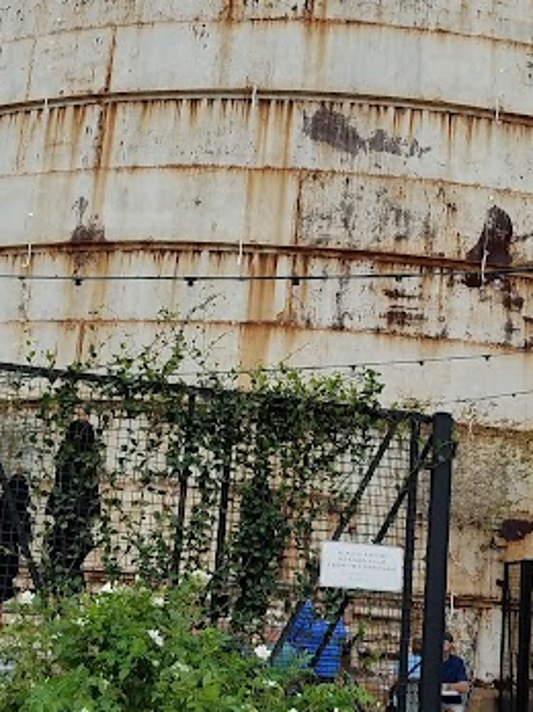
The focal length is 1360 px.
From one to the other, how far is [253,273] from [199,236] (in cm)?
93

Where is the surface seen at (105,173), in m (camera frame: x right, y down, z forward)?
(-2.27, -2.59, 19.21)

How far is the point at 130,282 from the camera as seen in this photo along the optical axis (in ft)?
61.8

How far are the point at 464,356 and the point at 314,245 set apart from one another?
2.54m

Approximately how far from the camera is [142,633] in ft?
17.4

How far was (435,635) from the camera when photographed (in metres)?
7.62

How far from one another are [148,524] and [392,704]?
360 centimetres

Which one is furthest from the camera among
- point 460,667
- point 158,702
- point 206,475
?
point 460,667

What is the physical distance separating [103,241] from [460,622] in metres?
7.12

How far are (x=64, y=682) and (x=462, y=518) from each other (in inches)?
537

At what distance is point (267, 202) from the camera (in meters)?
18.6

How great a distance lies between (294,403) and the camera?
879 cm

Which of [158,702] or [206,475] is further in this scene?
[206,475]

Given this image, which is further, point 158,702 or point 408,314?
point 408,314

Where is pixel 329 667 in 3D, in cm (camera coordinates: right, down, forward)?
(49, 240, 1057)

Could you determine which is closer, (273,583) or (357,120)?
(273,583)

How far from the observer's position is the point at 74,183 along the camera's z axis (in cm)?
1936

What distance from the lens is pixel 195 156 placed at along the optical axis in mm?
18903

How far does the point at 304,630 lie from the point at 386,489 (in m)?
1.17

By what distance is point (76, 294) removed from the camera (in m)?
19.1

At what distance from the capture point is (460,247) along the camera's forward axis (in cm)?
1856

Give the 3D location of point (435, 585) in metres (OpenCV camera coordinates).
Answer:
(0.96, 1.29, 7.69)

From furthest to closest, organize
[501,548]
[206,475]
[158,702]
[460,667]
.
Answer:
[501,548] → [460,667] → [206,475] → [158,702]
